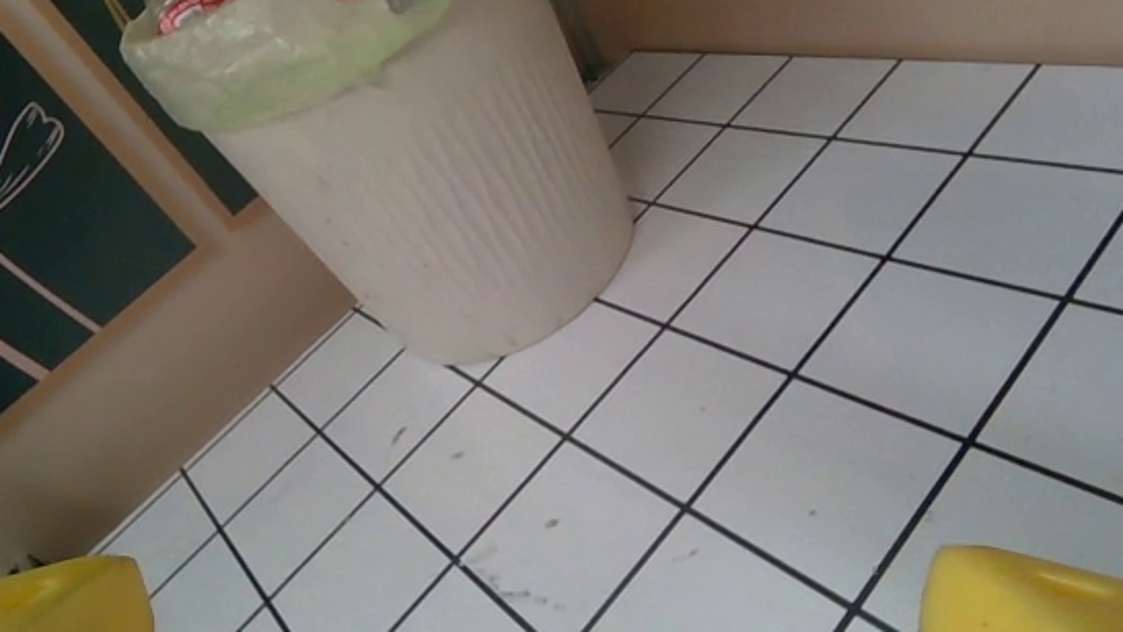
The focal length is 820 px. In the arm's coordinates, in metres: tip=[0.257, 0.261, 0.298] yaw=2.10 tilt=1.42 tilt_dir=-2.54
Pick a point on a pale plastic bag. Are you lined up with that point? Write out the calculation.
Pale plastic bag: at (280, 68)
Spot straight below the gripper: below the image
Offset right in the image ≈ -0.144 m
Offset up in the image ≈ 0.359 m
Image right, in the arm's axes = (cos(yaw), sin(yaw)) = (cos(2.10), sin(2.10)) = (-0.505, 0.863)
Image up, in the arm's axes = (-sin(yaw), cos(yaw)) = (-0.863, -0.505)
Move = offset right × image right + offset up × image up = -0.144 × (-0.505, 0.863) + 0.359 × (-0.863, -0.505) = (-0.237, -0.306) m
Target = tip + move = (0.257, 0.261) + (-0.237, -0.306) = (0.020, -0.045) m
Distance to move = √((-0.237)² + (-0.306)²) = 0.387 m
Lined up (within 0.02 m)? 0.387 ≥ 0.02, so no
